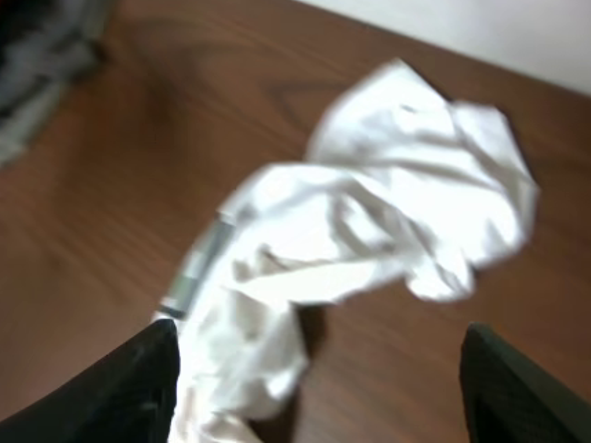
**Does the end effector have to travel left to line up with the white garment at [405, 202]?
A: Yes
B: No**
B

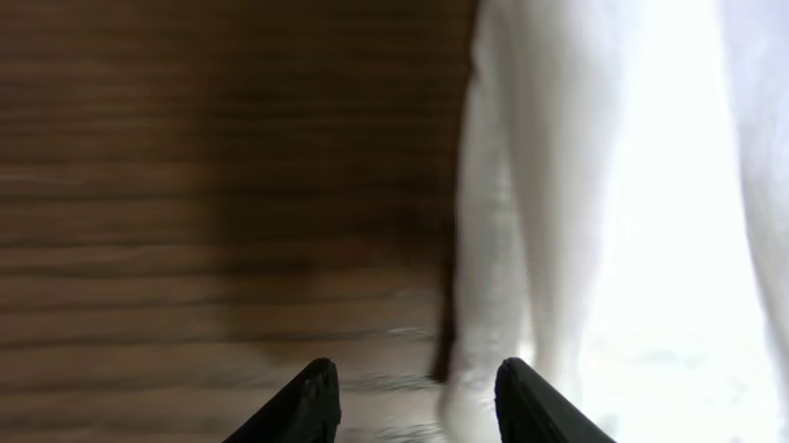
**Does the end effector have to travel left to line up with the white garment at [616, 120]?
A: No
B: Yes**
A

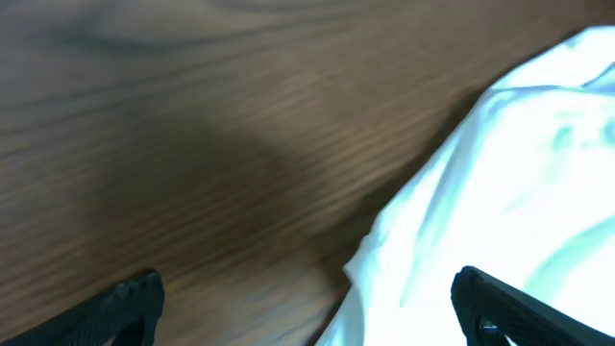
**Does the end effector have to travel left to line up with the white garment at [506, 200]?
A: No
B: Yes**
A

